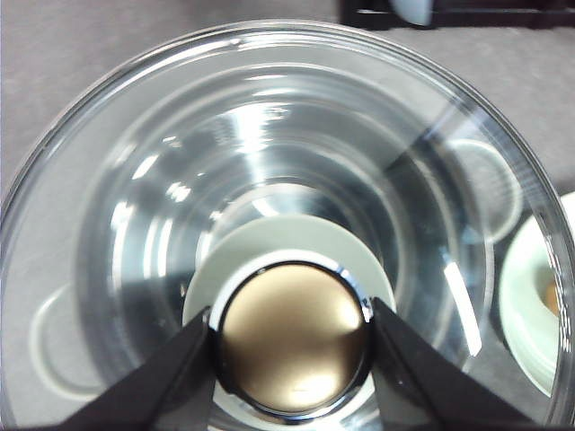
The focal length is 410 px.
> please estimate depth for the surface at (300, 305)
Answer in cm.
Estimated at 11.3 cm.
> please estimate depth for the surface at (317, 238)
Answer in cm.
Estimated at 14.1 cm.
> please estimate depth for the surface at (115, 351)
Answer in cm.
Estimated at 24.4 cm.
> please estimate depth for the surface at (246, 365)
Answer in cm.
Estimated at 11.0 cm.
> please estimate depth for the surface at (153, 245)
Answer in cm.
Estimated at 27.7 cm.
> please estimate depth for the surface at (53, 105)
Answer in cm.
Estimated at 38.0 cm.
